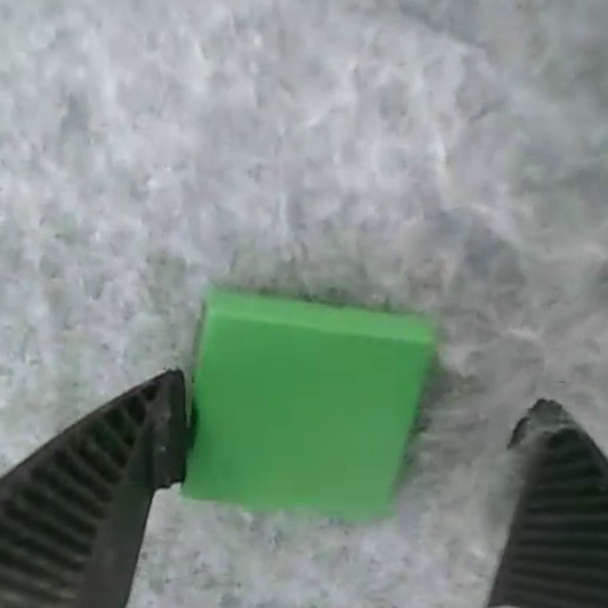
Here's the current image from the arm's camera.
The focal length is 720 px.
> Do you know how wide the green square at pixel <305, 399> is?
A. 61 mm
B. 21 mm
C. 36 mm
C.
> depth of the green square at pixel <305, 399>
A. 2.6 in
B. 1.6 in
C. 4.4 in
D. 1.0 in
C.
